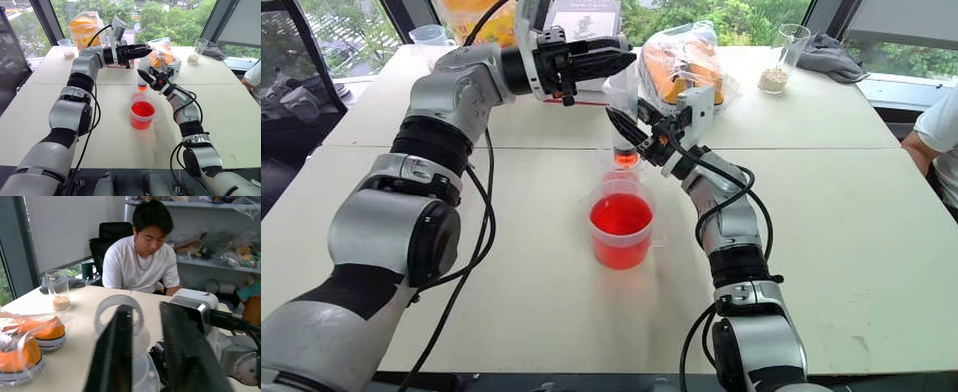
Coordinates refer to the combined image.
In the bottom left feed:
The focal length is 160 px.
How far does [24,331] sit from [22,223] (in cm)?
77.6

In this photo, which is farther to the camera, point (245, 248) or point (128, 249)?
point (245, 248)

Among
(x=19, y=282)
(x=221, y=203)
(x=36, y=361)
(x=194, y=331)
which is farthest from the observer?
(x=221, y=203)

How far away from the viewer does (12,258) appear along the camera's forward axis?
0.896 m

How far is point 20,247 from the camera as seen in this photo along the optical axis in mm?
864

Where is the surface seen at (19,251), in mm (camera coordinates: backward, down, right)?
(-874, -243, -610)

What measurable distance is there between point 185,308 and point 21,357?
291 millimetres

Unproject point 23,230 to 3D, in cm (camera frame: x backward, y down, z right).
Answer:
(-83.8, -34.4, -56.4)

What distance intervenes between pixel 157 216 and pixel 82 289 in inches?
19.10

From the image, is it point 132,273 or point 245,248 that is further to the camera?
point 245,248

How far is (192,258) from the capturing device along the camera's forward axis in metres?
1.518

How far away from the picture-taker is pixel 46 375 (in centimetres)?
31.7

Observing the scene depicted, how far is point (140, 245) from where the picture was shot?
2.812 ft

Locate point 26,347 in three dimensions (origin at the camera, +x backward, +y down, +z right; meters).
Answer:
(-0.292, 0.094, -0.191)

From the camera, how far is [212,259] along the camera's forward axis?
1452mm

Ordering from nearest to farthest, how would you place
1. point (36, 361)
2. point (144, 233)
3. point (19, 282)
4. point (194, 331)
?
point (194, 331)
point (36, 361)
point (144, 233)
point (19, 282)

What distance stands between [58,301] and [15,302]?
17.0 cm

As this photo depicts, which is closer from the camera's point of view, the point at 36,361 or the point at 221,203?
the point at 36,361

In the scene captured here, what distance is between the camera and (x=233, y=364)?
0.217 m

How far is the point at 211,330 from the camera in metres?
0.169

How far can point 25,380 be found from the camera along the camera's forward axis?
0.952 feet

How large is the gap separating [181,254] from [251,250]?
0.600m

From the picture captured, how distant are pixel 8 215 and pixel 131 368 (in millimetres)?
1065
